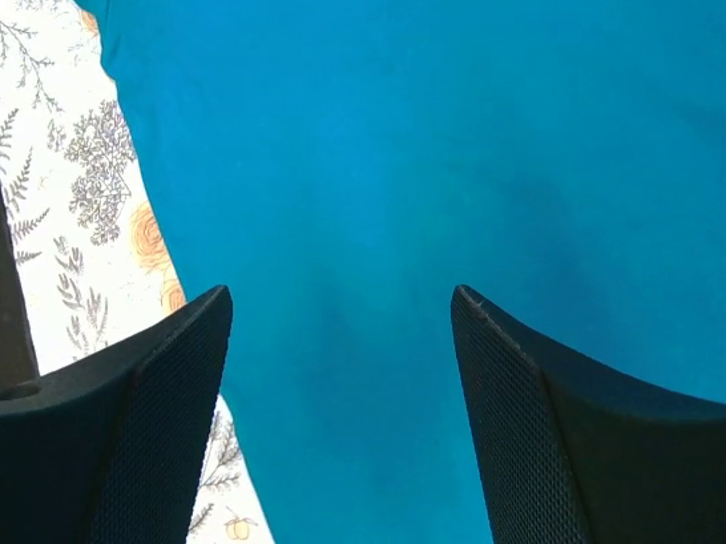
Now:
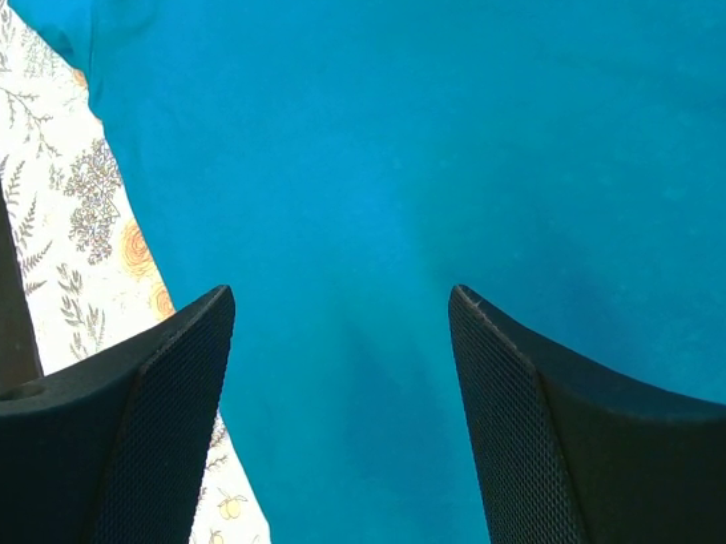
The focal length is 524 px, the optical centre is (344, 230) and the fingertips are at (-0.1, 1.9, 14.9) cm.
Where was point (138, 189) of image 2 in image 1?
[155, 171]
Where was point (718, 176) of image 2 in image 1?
out of view
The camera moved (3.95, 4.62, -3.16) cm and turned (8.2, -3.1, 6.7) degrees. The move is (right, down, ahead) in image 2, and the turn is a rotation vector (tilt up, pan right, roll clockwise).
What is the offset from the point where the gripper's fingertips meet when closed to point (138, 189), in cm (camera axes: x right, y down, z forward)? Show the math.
Same point in image 1: (155, 171)
Lens distortion: small
With the camera's turn undone = (155, 171) rotated by (-8.2, 3.1, -6.7) degrees = (186, 267)
Disparity in y = 267 − 189 = 78 px
Pixels from centre = 267 − 230 = 37 px
Depth = (focal length × move down − pixels from centre × move ahead) / disparity = (524 × 4.62 − 37 × (-3.16)) / 78 = (2420.88 − (-116.92)) / 78 = 2537.8 / 78 = 32.5 cm
Right of the camera = (x − centre x) × depth / focal length = (138 − 344) × 32.5 / 524 = -12.8 cm
Down from the camera = (y − centre y) × depth / focal length = (189 − 230) × 32.5 / 524 = -2.5 cm
Offset = (right, down, depth) − fingertips = (-12.8, -2.5, 32.5) − (-0.1, 1.9, 14.9) = (-12.7, -4.4, 17.6) cm
Is that point where the fingertips would close? no
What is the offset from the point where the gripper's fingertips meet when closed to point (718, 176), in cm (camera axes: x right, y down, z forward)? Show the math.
Same point in image 1: out of view, so can't triangulate
Depth ≈ 20.5 cm
Right of the camera ≈ 14.8 cm
Down from the camera ≈ -2.2 cm
Offset = (right, down, depth) − fingertips = (14.8, -2.2, 20.5) − (-0.1, 1.9, 14.9) = (14.9, -4.1, 5.6) cm
Is that point where the fingertips would close? no
